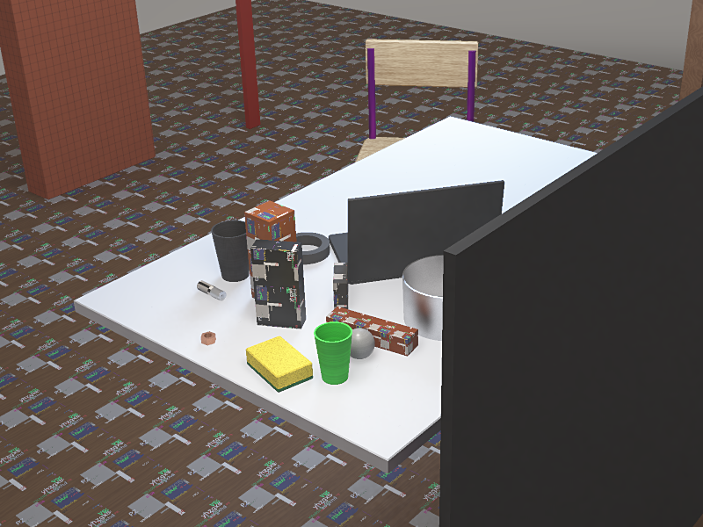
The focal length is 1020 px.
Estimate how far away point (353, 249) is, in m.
2.056
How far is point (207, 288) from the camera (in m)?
2.076
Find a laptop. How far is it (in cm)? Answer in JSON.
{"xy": [410, 227], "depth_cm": 205.6}
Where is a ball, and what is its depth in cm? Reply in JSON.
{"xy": [361, 343], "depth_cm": 183.0}
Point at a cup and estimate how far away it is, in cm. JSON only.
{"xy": [231, 249], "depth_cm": 208.7}
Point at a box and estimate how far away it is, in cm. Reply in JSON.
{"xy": [380, 330], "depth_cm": 187.9}
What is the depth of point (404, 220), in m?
2.042
